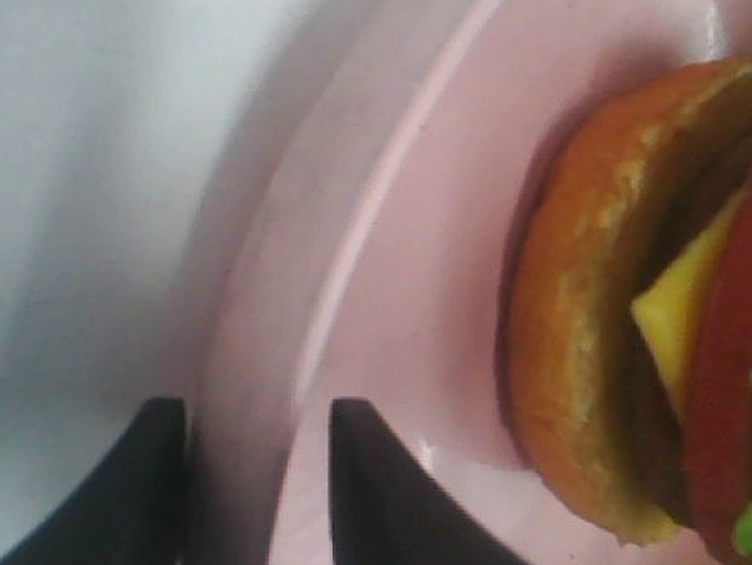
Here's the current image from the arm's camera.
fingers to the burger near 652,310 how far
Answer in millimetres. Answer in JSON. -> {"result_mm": 70}
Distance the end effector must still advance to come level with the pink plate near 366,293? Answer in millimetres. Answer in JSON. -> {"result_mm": 29}
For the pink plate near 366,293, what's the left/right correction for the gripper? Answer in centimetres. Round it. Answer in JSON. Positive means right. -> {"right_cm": 2}
